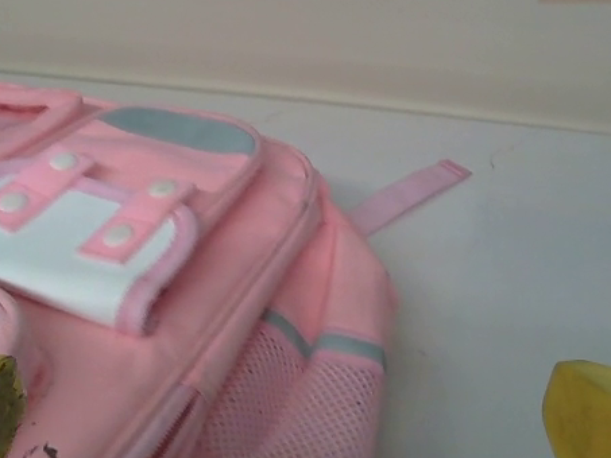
Query: Depth of the point at column 451, row 138 from the viewer?
a. 51.5 cm b. 24.7 cm c. 107.4 cm d. 224.0 cm
Result: a. 51.5 cm
Query: Estimate the true distance between the point at column 595, row 65 and the point at column 135, row 225.
a. 26.9 cm b. 48.8 cm
Result: b. 48.8 cm
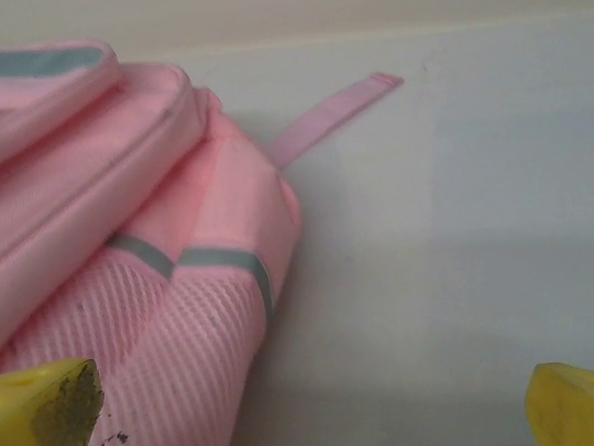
Query: Depth of the point at column 366, row 177 from the viewer?
a. 13.0 cm b. 28.2 cm
Result: b. 28.2 cm
Query: Estimate the true distance between the point at column 154, row 302 and the point at column 32, row 89.
a. 42.3 cm b. 21.5 cm c. 5.5 cm d. 10.9 cm
Result: d. 10.9 cm
